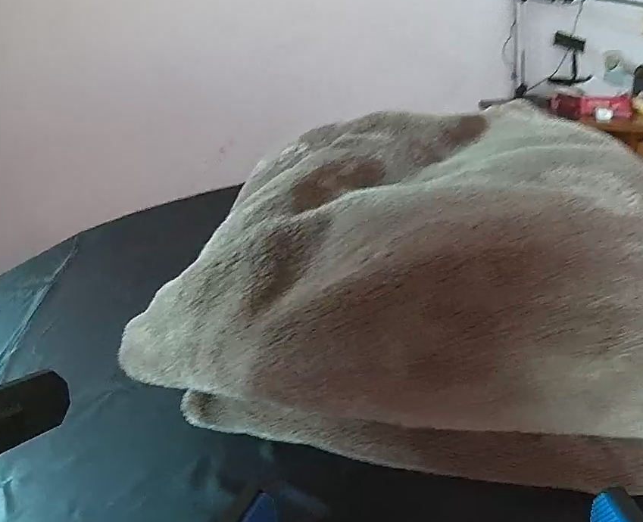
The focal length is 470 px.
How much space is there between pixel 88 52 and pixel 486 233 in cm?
182.9

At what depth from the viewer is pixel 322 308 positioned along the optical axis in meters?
0.152

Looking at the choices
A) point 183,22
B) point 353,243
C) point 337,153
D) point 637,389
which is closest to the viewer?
point 637,389

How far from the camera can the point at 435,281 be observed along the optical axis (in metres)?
0.148

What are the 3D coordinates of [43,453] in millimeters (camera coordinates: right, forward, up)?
(-178, 235, -101)

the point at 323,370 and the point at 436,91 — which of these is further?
the point at 436,91

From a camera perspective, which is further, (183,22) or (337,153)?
(183,22)

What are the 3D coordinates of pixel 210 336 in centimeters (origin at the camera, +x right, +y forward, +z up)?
(-4.0, 16.4, -2.5)

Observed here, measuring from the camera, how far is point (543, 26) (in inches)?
58.83

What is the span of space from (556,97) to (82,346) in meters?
1.569

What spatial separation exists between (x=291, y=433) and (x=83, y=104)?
5.935 feet

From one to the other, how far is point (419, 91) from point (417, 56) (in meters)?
0.137

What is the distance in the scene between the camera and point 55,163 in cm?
166.1

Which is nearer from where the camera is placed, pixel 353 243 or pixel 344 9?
pixel 353 243

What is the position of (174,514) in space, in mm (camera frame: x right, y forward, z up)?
(-71, 180, -106)

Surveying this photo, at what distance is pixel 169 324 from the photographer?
0.581ft

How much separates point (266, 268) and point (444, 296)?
6.5 cm

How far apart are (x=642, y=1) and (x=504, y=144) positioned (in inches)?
76.22

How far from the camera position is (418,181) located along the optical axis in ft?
0.791

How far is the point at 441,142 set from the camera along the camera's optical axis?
0.922ft

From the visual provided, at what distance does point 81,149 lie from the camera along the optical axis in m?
1.649

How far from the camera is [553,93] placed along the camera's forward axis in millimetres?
1519

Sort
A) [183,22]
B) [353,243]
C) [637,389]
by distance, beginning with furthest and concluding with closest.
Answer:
[183,22], [353,243], [637,389]
